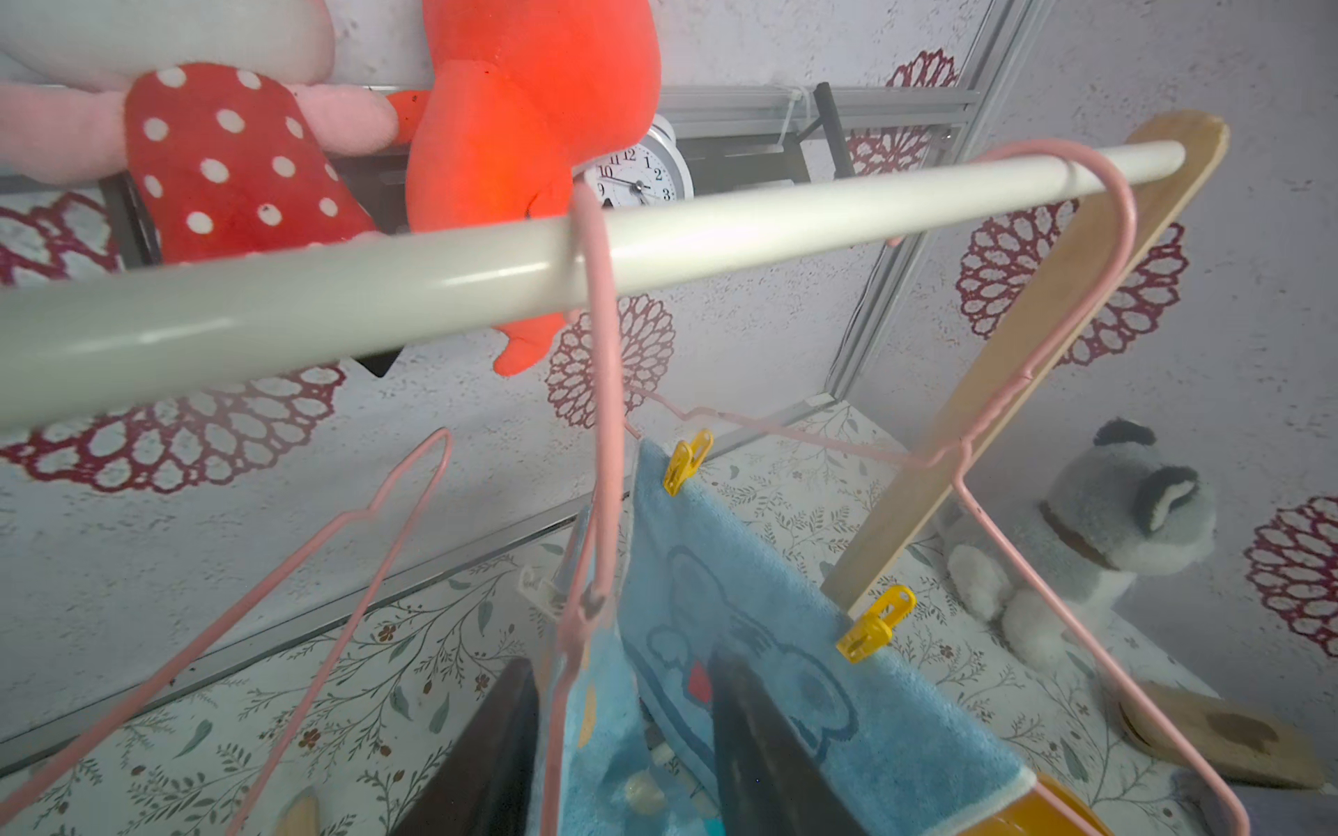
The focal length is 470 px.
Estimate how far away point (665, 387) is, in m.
0.598
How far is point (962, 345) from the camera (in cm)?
66.3
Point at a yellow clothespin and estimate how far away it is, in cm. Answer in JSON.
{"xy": [871, 634], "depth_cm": 22.9}
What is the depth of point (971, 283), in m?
0.629
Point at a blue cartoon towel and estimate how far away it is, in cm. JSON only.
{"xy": [922, 773], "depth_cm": 23.0}
